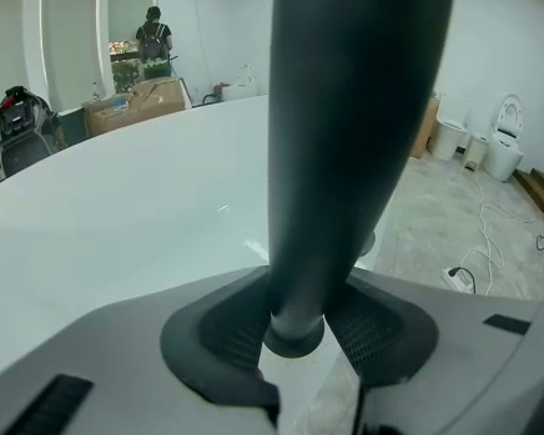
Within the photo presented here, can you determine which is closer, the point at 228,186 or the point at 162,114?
the point at 228,186

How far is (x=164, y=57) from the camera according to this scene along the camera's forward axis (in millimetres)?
2111

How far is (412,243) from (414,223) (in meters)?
0.214

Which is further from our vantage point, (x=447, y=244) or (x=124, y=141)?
(x=447, y=244)

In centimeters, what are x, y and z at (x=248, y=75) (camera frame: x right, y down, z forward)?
(-61.3, -310.1, 344.5)

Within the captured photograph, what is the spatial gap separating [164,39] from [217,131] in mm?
2994

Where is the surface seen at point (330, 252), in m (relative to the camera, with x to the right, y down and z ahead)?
(0.030, 0.019, 0.097)

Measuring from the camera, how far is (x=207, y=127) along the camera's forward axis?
796mm

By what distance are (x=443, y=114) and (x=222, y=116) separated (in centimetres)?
319.4

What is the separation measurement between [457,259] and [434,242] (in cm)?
19.2

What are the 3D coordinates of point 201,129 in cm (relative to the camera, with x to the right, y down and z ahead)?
(-32.9, -38.4, 77.4)

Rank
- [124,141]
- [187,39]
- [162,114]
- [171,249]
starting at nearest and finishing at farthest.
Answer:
[124,141]
[171,249]
[162,114]
[187,39]

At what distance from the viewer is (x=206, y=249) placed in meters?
0.777

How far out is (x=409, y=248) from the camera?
1029 millimetres

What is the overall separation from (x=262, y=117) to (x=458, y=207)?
182.8 cm

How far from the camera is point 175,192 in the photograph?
0.782 metres

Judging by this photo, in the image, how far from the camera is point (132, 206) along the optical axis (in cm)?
67.5

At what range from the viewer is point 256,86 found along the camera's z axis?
3.644 meters

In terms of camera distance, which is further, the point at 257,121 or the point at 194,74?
the point at 194,74

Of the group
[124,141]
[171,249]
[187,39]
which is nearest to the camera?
[124,141]

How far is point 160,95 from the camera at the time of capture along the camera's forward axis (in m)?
1.634

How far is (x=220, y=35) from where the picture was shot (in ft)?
10.472

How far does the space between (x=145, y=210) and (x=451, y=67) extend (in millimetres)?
3896
